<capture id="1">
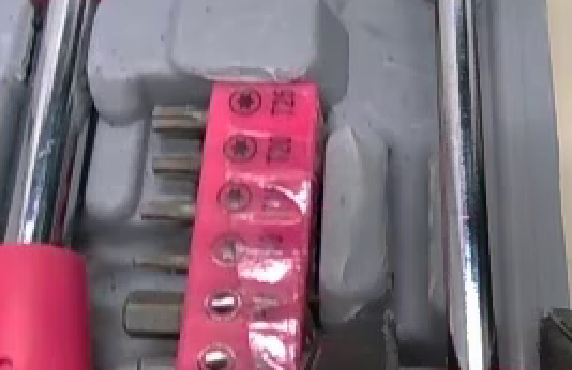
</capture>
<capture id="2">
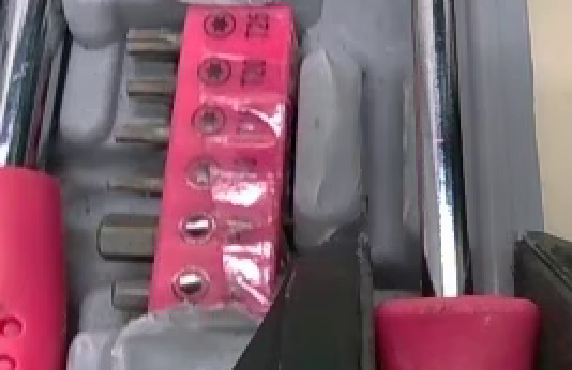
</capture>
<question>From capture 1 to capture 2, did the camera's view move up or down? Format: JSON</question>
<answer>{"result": "down"}</answer>
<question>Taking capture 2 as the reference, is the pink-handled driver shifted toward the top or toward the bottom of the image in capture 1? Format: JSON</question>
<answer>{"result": "toward the bottom"}</answer>
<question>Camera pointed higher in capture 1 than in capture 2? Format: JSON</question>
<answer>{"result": "yes"}</answer>
